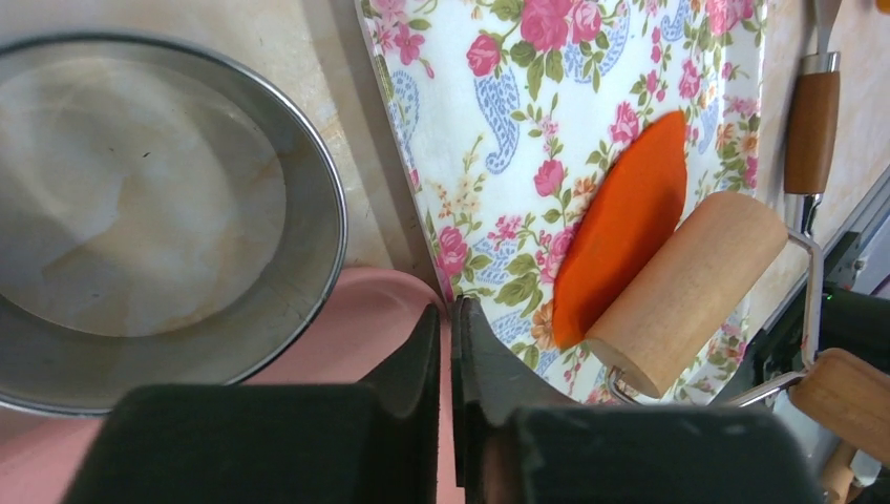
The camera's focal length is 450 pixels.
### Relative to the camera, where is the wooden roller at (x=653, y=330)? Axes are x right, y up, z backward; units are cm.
(8.2, -3.2, -18.5)

